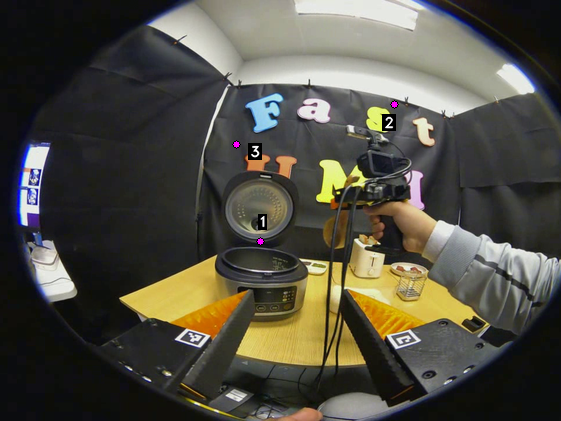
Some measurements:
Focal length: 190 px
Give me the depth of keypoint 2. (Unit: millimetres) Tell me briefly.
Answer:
Approximately 936 millimetres.
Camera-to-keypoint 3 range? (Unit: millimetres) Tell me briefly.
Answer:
1085 millimetres.
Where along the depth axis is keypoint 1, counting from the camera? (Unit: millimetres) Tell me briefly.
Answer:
Approximately 538 millimetres.
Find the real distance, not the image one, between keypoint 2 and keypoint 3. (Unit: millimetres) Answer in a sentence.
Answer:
It comes to 1139 millimetres.
